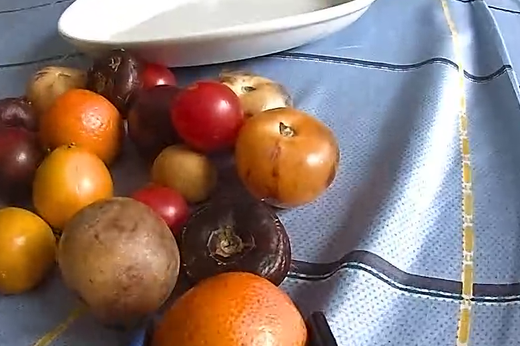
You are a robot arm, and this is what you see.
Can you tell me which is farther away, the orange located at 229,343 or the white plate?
white plate
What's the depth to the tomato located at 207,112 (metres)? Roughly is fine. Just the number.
0.17
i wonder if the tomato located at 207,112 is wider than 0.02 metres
Yes.
